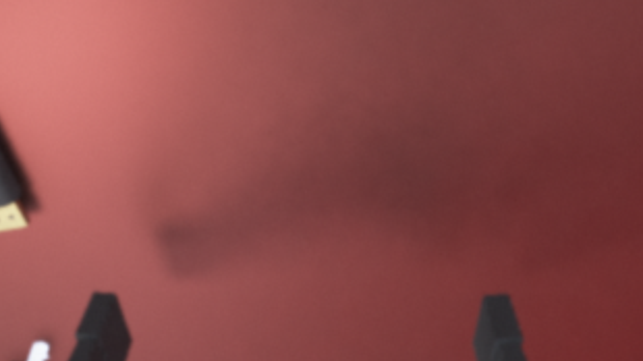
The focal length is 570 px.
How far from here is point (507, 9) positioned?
0.12 m

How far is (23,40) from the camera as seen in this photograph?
12.9 centimetres

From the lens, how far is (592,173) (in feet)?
0.49

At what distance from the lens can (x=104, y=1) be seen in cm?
12.4

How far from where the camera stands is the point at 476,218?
15.9 cm

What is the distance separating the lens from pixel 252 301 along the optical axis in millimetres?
179

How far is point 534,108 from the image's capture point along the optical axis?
0.455 feet

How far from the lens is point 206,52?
5.17 inches
